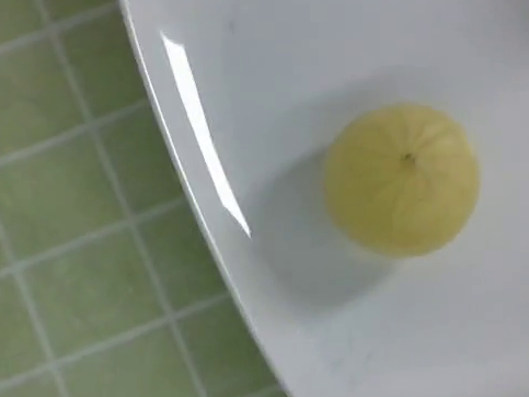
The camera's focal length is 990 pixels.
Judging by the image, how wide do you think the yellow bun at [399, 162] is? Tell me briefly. Roughly 5.5 centimetres.
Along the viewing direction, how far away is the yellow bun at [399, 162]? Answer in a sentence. The depth is 34.7 centimetres.
